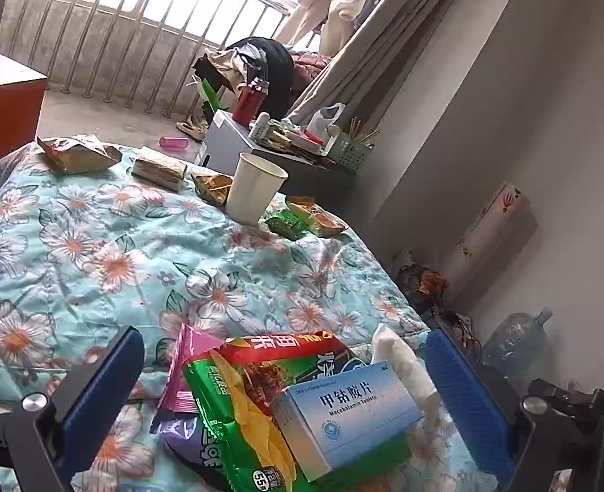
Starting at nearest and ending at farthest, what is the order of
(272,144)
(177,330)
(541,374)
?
1. (177,330)
2. (272,144)
3. (541,374)

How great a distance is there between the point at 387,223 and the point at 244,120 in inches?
32.38

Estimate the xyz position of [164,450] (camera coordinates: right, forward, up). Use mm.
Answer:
(-92, 199, -143)

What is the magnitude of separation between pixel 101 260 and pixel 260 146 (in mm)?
946

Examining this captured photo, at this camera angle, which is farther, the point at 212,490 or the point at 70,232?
the point at 70,232

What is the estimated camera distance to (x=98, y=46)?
1.607m

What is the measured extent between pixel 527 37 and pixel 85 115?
2.398 metres

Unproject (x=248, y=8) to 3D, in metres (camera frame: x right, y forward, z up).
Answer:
(-0.332, 1.911, 1.573)

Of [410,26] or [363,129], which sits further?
[363,129]

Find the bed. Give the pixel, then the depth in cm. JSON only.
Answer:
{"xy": [65, 251], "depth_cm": 27.1}

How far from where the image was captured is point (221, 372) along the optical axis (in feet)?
0.777

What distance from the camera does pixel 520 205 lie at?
1430 millimetres

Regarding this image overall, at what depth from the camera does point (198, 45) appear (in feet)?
6.349

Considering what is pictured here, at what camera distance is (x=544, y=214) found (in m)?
1.487

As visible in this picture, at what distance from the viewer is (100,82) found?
177.0 cm

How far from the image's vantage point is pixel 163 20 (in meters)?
1.707

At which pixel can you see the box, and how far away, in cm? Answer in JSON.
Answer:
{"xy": [346, 413], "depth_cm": 24.7}

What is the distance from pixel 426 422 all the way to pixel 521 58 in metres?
1.800

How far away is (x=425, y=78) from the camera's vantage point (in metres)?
1.397
